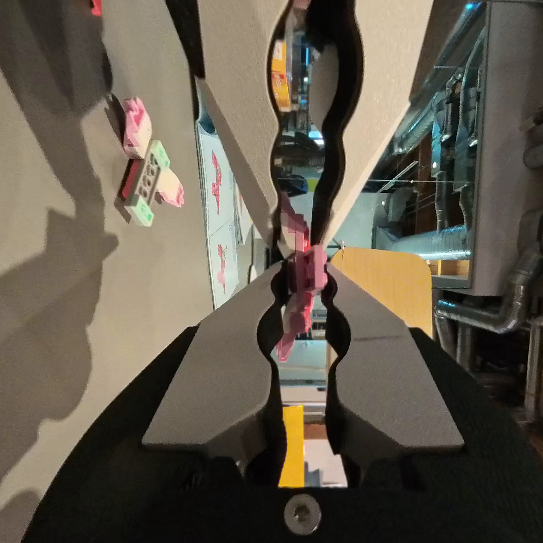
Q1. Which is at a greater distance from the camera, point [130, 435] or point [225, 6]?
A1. Point [225, 6].

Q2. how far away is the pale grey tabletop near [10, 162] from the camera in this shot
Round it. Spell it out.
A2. Twelve centimetres.

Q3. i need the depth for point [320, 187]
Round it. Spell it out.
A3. Thirteen centimetres.

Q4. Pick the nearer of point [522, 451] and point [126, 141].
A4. Point [522, 451].

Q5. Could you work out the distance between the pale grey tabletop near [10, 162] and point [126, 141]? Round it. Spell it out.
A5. Seven centimetres.

